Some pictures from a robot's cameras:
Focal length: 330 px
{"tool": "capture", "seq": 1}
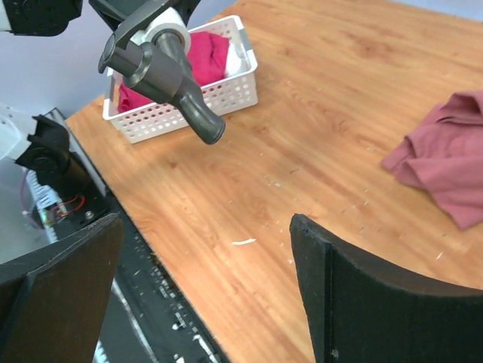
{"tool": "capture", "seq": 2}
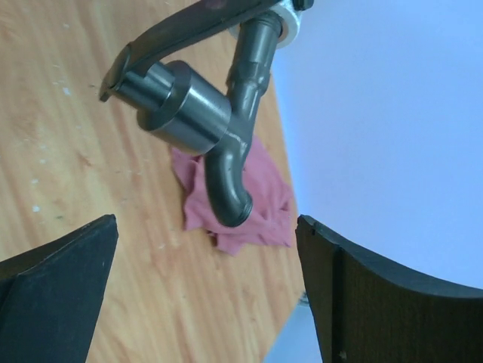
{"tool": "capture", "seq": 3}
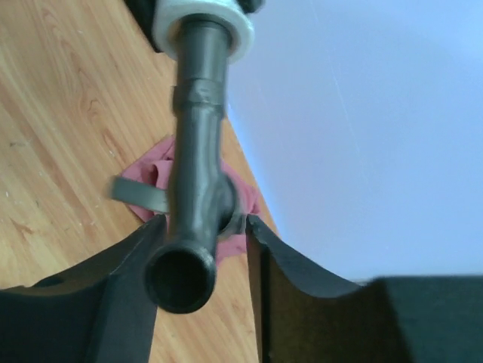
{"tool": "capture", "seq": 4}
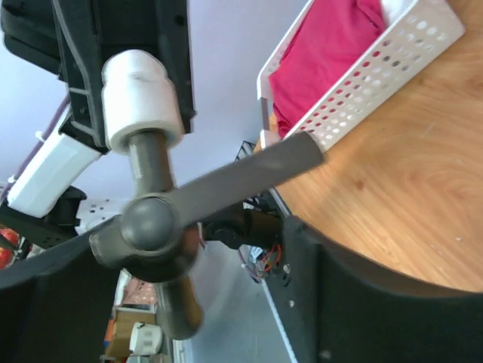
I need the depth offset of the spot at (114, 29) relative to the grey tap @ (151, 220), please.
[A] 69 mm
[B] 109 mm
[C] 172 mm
[B]
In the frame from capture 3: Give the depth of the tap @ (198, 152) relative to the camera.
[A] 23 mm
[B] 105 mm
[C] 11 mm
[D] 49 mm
[B]
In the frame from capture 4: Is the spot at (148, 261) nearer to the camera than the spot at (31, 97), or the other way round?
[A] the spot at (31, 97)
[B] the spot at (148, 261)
[B]
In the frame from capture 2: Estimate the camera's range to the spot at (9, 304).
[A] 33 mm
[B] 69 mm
[B]
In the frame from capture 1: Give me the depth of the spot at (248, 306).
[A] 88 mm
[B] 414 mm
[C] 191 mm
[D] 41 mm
[B]
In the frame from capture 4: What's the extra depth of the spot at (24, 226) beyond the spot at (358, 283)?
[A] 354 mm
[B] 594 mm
[A]
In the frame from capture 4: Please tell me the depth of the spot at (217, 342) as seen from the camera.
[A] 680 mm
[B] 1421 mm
[A]
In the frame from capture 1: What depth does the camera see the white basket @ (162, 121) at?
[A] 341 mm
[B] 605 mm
[B]
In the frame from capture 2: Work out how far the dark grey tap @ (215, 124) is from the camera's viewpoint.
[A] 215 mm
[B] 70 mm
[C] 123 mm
[C]
